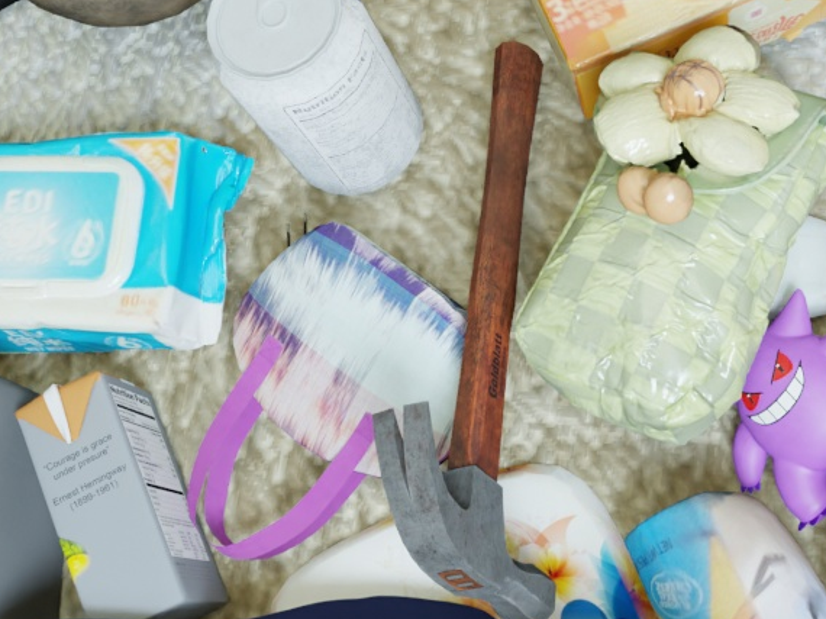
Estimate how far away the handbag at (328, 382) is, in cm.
67.1
